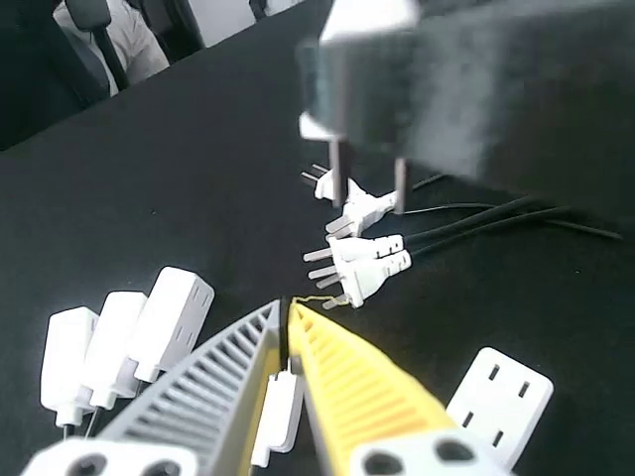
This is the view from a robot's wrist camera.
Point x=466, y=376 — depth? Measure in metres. roughly 0.201m
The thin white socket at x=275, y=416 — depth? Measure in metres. roughly 0.204m
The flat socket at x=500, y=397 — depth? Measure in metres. roughly 0.190m
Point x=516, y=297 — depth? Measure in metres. roughly 0.235m
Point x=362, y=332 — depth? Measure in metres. roughly 0.238m
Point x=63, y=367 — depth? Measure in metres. roughly 0.226m
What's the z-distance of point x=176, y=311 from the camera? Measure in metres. roughly 0.233m
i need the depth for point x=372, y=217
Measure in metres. roughly 0.276m
